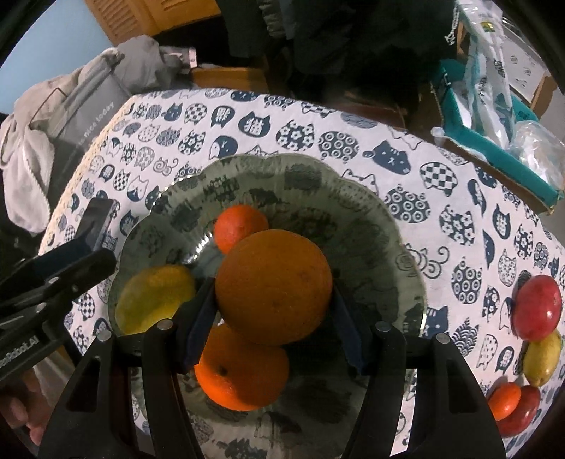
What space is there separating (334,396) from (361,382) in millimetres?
23

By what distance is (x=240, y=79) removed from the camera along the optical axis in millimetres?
583

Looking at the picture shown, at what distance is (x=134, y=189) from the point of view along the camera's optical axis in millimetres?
257

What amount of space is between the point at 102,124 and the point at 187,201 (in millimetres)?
370

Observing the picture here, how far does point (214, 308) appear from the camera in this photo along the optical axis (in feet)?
0.339

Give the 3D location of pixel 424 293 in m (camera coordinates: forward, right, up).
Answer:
(0.097, 0.085, -0.037)

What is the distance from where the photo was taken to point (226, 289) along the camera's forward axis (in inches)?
3.89

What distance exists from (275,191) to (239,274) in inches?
5.01

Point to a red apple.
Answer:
[537,307]

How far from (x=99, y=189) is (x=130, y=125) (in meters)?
0.125

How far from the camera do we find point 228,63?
58.0 cm

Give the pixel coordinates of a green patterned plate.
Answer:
(300, 166)

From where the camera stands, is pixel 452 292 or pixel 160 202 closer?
pixel 452 292

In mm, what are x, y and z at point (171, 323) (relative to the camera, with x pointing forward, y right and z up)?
(74, -40, -38)

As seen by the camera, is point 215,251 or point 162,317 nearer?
point 162,317

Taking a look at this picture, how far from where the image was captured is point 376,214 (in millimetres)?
129

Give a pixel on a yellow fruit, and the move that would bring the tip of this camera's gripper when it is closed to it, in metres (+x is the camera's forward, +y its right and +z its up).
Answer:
(155, 297), offset (0.009, -0.087, -0.014)

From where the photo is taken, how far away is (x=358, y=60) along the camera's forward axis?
1.158ft

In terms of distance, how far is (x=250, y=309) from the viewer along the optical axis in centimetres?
9.3

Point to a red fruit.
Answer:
[523,413]

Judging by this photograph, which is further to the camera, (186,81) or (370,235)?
(186,81)
